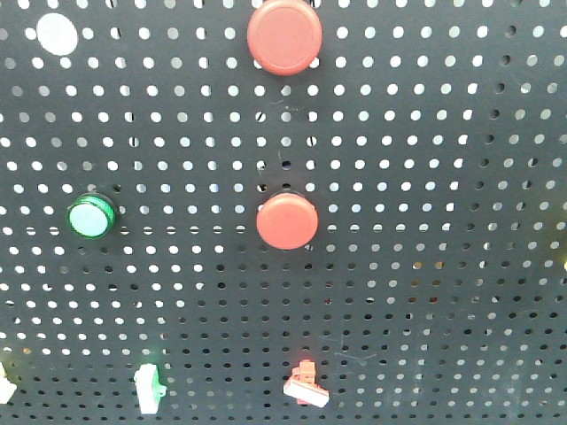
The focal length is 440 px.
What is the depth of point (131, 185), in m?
0.28
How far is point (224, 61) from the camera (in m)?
0.25
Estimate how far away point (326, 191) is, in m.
0.29
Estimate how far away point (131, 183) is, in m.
0.28
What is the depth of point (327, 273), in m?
0.32
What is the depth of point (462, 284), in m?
0.33
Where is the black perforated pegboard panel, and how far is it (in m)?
(374, 231), 0.300 m
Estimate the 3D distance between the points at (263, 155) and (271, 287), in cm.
10.2
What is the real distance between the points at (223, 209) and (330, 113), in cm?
9.5
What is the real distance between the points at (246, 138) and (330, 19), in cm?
8.4
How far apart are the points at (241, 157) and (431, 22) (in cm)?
13.5
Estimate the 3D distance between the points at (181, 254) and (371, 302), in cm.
14.6
